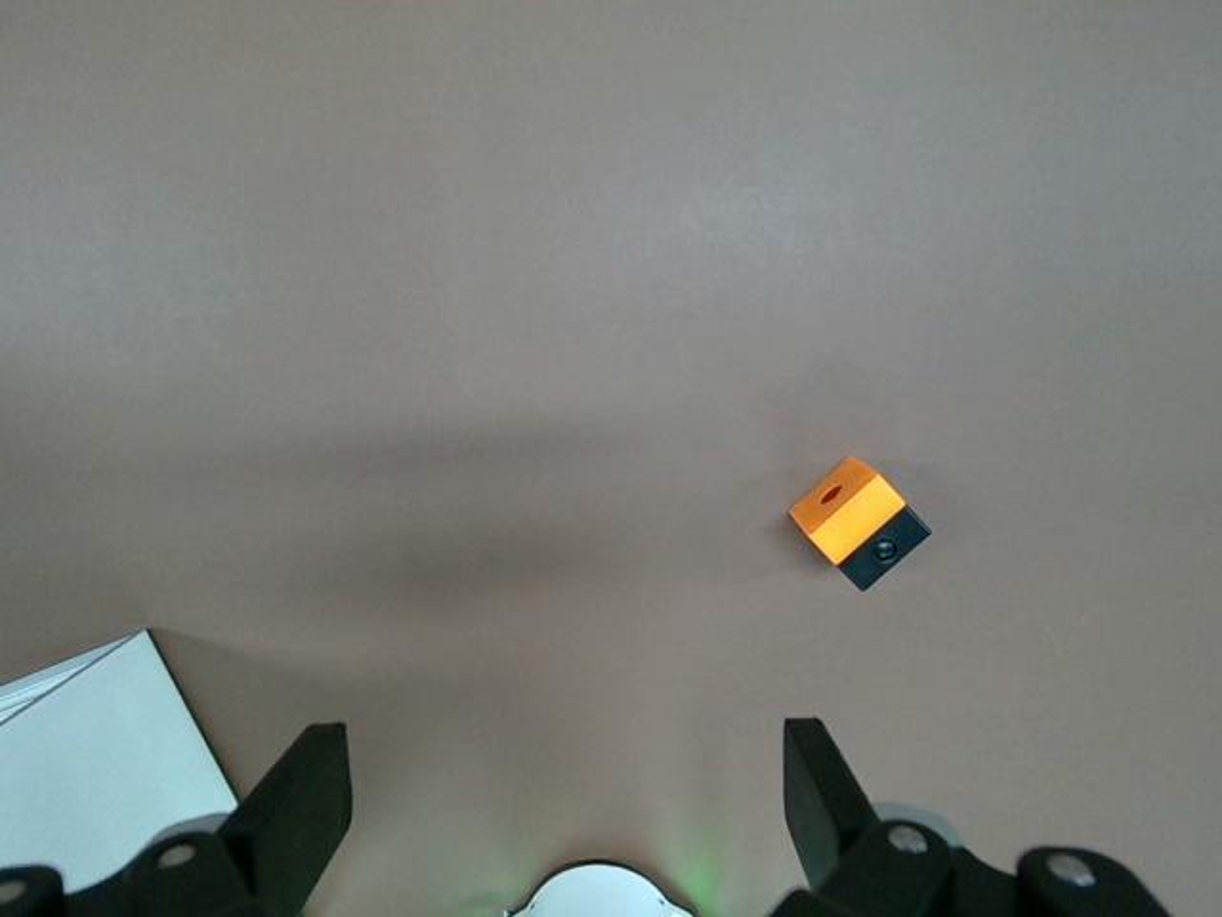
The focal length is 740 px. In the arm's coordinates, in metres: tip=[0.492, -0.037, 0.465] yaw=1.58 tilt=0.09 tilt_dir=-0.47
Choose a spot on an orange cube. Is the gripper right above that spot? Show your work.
Orange cube: at (860, 520)
Where the gripper would land: (619, 424)
Error right in the picture ≈ 0.185 m
Error up in the picture ≈ -0.065 m
Picture right, in the arm's axes = (cos(yaw), sin(yaw)) = (cos(1.58), sin(1.58)) = (-0.009, 1.000)
Picture up, in the arm's axes = (-sin(yaw), cos(yaw)) = (-1.000, -0.009)
Move = error right * picture right + error up * picture up = 0.185 * (-0.009, 1.000) + (-0.065) * (-1.000, -0.009) = (0.063, 0.186) m
Target = tip + move = (0.492, -0.037) + (0.063, 0.186) = (0.555, 0.149) m
Distance to move = sqrt(0.063^2 + 0.186^2) = 0.196 m
Lined up (within 0.02 m)? 0.196 >= 0.02, so no
